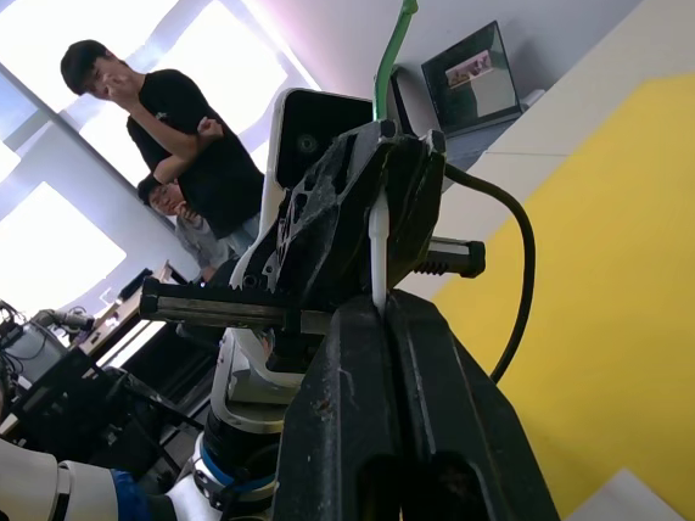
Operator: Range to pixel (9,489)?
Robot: Roughly 24.3 cm from the viewpoint.
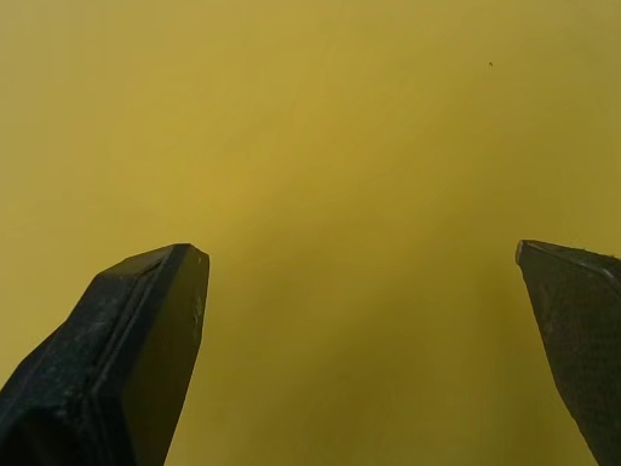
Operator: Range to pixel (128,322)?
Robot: Roughly 6.6 cm from the viewpoint.
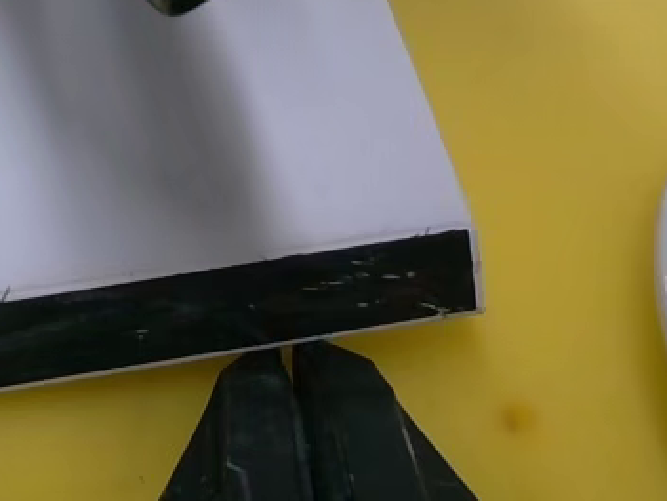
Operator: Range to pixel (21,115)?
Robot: Roughly 10.8 cm from the viewpoint.
